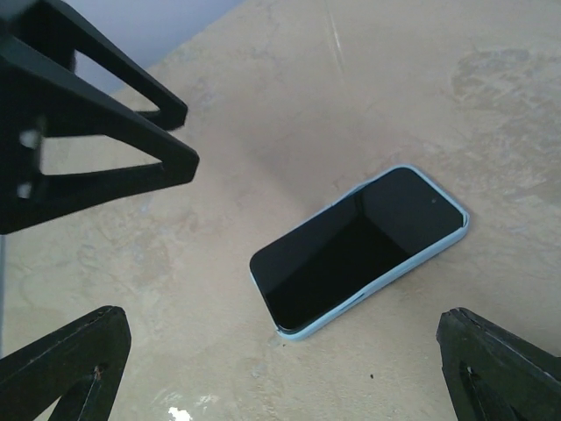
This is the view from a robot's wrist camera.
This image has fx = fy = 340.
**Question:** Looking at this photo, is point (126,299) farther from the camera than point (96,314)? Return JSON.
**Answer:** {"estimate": true}

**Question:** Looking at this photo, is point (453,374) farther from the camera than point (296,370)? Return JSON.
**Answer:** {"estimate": false}

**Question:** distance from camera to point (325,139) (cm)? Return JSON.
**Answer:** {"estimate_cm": 33.6}

